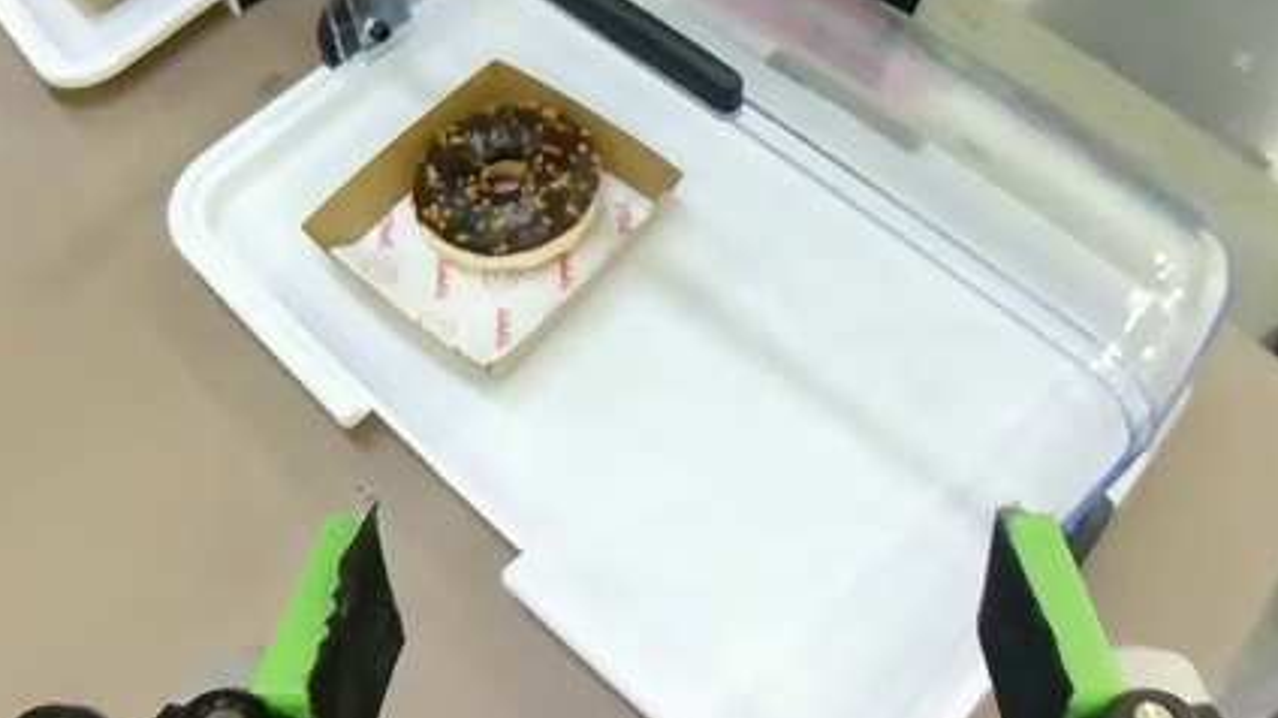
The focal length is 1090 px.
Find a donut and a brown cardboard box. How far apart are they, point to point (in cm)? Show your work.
Donut: at (504, 188), depth ≈ 53.2 cm
Brown cardboard box: at (366, 203), depth ≈ 53.5 cm
Gap in the image plane ≈ 7.2 cm
Depth gap = 53.5 − 53.2 = 0.3 cm
Distance = √(gap in the image plane² + depth gap²) = √(7.2² + 0.3²) = 7.2 cm
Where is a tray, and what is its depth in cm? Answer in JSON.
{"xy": [667, 544], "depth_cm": 45.4}
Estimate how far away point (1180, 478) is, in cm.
47.6
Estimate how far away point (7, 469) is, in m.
0.473
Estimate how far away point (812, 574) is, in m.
0.447
